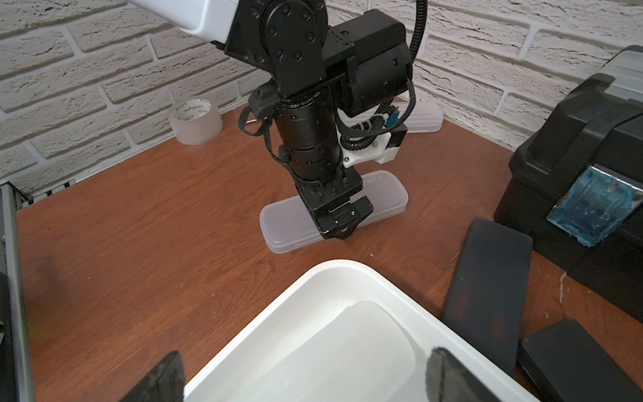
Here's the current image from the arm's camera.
[INFO] point [128, 49] minus point [444, 290] depth: 180 millimetres
[INFO] depth excess of point [7, 36] over point [606, 324]: 92 millimetres
[INFO] distant one of point [513, 316], point [179, 97]: Point [179, 97]
[INFO] point [451, 323] depth: 299 millimetres
[INFO] point [606, 324] to point [7, 36] dist: 864 millimetres
